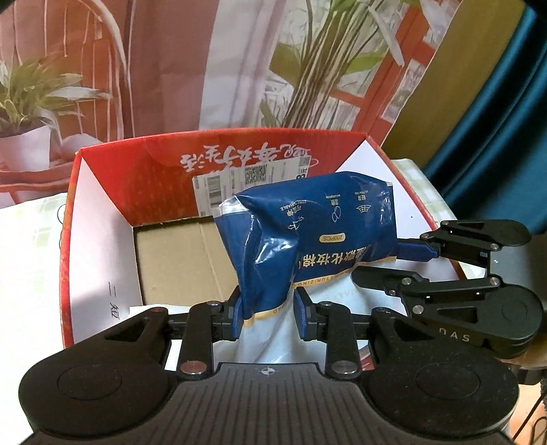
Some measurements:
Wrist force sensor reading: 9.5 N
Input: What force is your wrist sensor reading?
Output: 9.5 N
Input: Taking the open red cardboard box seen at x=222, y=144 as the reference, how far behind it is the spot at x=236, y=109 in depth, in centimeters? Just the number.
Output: 15.6
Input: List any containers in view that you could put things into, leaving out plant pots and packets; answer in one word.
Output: Box
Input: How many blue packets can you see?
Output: You can see one blue packet.
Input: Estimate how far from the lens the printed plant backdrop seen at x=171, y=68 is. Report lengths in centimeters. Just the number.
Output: 28.1
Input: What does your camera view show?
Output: A shiny blue packet is between black gripper parts in an open red box with a white inside, with plants and a blue curtain-like shape behind.
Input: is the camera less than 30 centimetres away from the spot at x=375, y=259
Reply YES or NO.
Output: YES
